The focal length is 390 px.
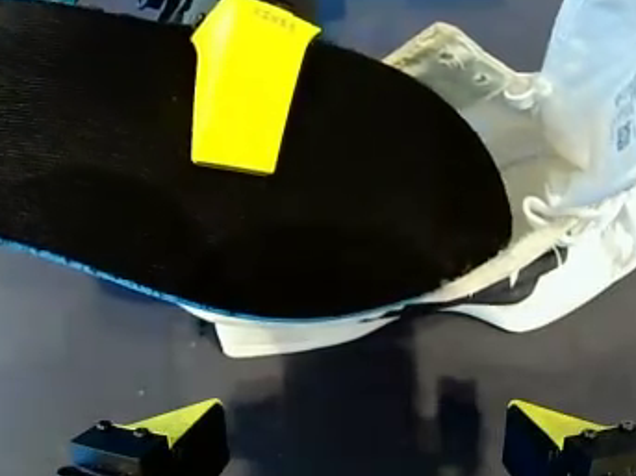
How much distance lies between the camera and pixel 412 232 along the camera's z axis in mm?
106

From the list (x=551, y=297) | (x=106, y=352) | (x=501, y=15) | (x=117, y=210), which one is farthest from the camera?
(x=501, y=15)

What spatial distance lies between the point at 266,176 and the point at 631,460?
103mm

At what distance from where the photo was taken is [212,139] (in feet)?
0.27

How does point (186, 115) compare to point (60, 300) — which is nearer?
point (186, 115)

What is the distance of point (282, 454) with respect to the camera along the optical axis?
17.9 cm

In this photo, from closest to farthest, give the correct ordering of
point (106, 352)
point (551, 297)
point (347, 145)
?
point (347, 145) → point (551, 297) → point (106, 352)

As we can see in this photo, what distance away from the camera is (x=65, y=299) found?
8.56 inches

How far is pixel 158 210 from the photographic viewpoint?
77mm

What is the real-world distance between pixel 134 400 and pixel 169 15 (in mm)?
195

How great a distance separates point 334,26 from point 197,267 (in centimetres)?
27.1

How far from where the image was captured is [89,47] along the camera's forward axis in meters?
0.07

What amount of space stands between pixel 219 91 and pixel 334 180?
0.04 metres

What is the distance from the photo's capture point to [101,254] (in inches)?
2.76

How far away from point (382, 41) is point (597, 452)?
0.967 ft

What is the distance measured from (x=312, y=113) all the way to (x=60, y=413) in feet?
0.77

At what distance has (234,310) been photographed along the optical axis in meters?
0.08

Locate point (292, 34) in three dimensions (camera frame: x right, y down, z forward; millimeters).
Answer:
(-7, -47, 82)

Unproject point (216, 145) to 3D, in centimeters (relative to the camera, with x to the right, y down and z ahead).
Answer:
(-2.2, -2.0, 8.2)

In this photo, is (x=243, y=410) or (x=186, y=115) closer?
(x=186, y=115)

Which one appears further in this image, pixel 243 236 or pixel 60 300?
pixel 60 300

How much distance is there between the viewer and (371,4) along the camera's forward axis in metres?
0.29

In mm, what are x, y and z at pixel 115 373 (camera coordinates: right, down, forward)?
(-121, 76, 199)
